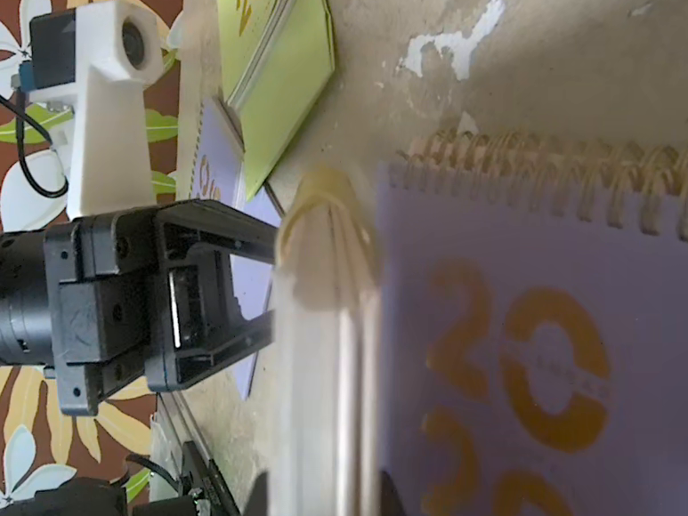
Which is further into the scene, the spot at <179, 173> or the spot at <482, 499>? Reply in plain English.
=> That's the spot at <179, 173>.
Is the spot at <50, 444> nearer the camera than the spot at <205, 152> is?
=> No.
Less than 0.26 m between the lens and the spot at <299, 54>?
=> No.
Please estimate how far the spot at <205, 152> lies from the spot at <179, 173>. Report lengths in metres. Reply in plain English.
=> That's roughly 0.19 m.
need distance the spot at <50, 444> to the spot at <482, 499>
Report lengths in metres. Reply in plain English.
=> Just about 0.73 m.
Distance of the spot at <200, 207> from the lens, in metres? Reply in plain English.
=> The depth is 0.25 m.
How far back from the lens is the spot at <163, 382>, in metres? Reply in plain English.
=> Roughly 0.24 m from the viewpoint.
Can you estimate how far the spot at <200, 207> is from the spot at <163, 382>, in metres? Reply in plain English.
=> They're about 0.07 m apart.
